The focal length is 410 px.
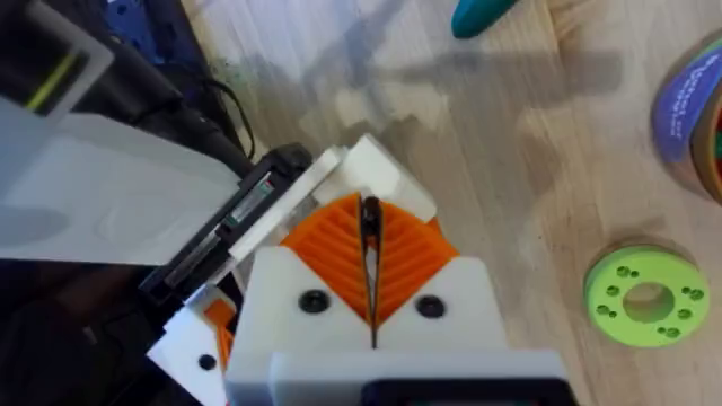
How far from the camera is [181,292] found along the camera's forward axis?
0.706 feet

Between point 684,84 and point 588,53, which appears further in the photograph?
point 588,53

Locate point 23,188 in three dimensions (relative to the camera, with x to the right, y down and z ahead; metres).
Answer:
(-0.102, -0.003, 0.122)

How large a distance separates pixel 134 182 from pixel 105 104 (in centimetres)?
6.9

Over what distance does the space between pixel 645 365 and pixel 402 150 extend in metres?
0.297

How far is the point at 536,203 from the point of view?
1.166ft

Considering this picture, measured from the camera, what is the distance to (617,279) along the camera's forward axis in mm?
340

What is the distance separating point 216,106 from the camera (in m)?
0.376

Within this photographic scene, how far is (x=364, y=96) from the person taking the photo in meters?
0.360

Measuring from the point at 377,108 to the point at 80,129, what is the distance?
0.260m

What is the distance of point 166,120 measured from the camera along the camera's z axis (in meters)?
0.201

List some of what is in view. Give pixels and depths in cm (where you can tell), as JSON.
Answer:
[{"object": "thin dark screw", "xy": [369, 221]}, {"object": "bucket", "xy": [689, 107], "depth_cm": 25.5}]

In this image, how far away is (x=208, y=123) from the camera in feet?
0.705

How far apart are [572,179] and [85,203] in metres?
0.337

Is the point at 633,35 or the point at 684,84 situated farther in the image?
the point at 633,35

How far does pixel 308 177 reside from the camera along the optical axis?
0.629ft

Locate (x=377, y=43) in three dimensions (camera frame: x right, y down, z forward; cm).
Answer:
(1.0, -12.9, 34.7)

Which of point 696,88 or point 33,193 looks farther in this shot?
point 696,88
